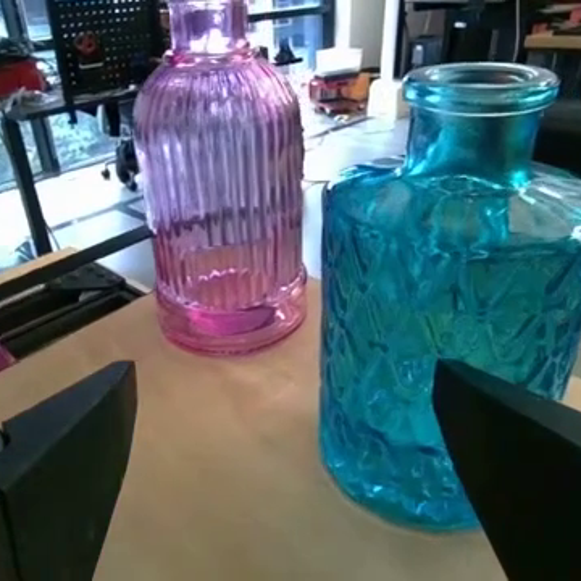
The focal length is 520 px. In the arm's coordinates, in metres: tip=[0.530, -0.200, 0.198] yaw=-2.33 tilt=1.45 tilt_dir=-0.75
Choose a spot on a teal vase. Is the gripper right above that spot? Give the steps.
Teal vase: pixel (468, 234)
Going straight down, the gripper lands at: (301, 553)
Error right in the picture ~ 0.036 m
Error up in the picture ~ 0.011 m
Picture right, in the arm's axes = (cos(yaw), sin(yaw)) = (cos(-2.33), sin(-2.33)) = (-0.688, -0.725)
Picture up, in the arm's axes = (-sin(yaw), cos(yaw)) = (0.725, -0.688)
Move = error right * picture right + error up * picture up = 0.036 * (-0.688, -0.725) + 0.011 * (0.725, -0.688) = (-0.017, -0.034) m
Goal = tip + move = (0.530, -0.200) + (-0.017, -0.034) = (0.513, -0.234) m
Length of the move = sqrt((-0.017)**2 + (-0.034)**2) = 0.038 m
Lined up (within 0.02 m)? 0.038 >= 0.02, so no
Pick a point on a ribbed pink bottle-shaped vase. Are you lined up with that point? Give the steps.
Ribbed pink bottle-shaped vase: pixel (218, 120)
Going straight down, the gripper lands at: (301, 553)
Error right in the picture ~ -0.017 m
Error up in the picture ~ 0.093 m
Picture right, in the arm's axes = (cos(yaw), sin(yaw)) = (cos(-2.33), sin(-2.33)) = (-0.688, -0.725)
Picture up, in the arm's axes = (-sin(yaw), cos(yaw)) = (0.725, -0.688)
Move = error right * picture right + error up * picture up = -0.017 * (-0.688, -0.725) + 0.093 * (0.725, -0.688) = (0.079, -0.052) m
Goal = tip + move = (0.530, -0.200) + (0.079, -0.052) = (0.609, -0.252) m
Length of the move = sqrt(0.079**2 + (-0.052)**2) = 0.095 m
Lined up (within 0.02 m)? 0.095 >= 0.02, so no
